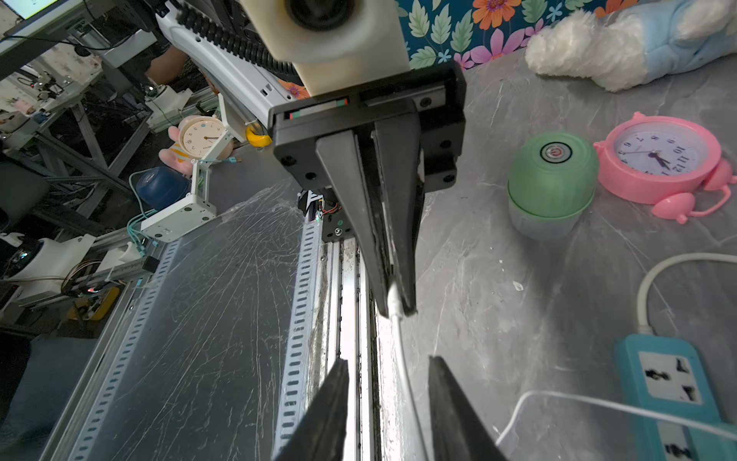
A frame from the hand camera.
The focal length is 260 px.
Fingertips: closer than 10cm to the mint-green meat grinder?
No
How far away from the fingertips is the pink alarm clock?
Approximately 42.8cm
